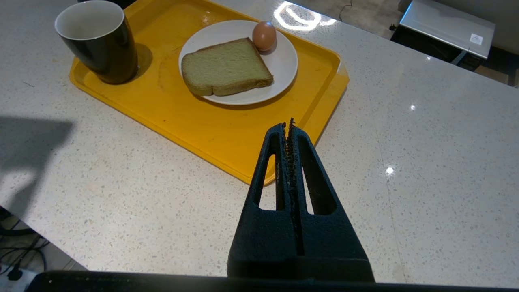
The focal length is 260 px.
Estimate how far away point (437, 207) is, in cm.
36.1
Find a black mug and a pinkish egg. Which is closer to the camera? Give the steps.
Black mug: pixel (98, 43), depth ≈ 35.2 cm
Pinkish egg: pixel (264, 35), depth ≈ 44.7 cm
Comparison: 35.2 < 44.7
Closer to the camera: black mug
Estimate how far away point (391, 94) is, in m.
0.459
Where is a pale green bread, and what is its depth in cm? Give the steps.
Pixel: (225, 67)
Endpoints: (183, 79), (262, 60)
Size in the image = √((262 − 183)² + (79 − 60)²) = 81 px
True size ≈ 13.5 cm
Depth = focal length × true size ÷ size in the image = 260 × 13.5 ÷ 81 = 43.3 cm
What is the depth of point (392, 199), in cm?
36.4
